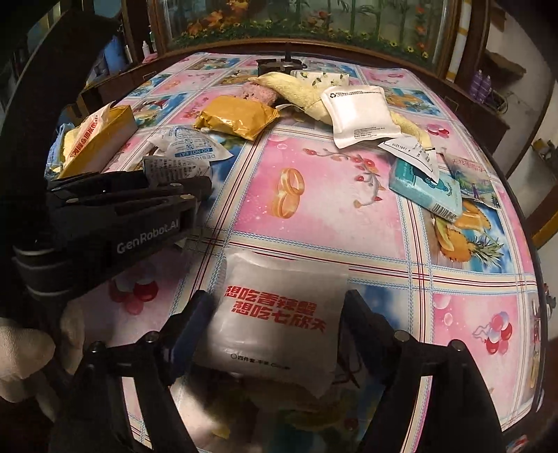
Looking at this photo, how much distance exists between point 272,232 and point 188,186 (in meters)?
0.064

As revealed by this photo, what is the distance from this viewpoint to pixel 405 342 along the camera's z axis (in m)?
0.066

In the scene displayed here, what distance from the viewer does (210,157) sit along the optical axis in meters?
0.181

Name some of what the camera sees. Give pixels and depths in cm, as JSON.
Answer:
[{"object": "teal tissue pack", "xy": [427, 190], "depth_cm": 14.4}]

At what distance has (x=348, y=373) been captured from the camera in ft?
0.314

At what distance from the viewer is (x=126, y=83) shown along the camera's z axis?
91.0 cm

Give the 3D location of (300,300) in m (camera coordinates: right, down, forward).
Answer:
(0.013, 0.036, 0.115)

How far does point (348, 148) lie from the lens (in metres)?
0.197

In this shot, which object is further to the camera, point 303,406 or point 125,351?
point 303,406

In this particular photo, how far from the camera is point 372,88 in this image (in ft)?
0.555

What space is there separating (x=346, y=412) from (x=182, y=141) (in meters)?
0.240

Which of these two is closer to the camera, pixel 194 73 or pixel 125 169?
pixel 125 169

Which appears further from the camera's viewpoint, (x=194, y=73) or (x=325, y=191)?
(x=194, y=73)

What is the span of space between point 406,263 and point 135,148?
0.305 meters

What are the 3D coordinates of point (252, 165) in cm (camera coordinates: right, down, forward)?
(-2.1, -6.2, 18.0)

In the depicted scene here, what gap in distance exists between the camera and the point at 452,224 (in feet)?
0.485

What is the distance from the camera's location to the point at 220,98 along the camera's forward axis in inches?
7.70

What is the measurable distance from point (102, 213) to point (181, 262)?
80mm
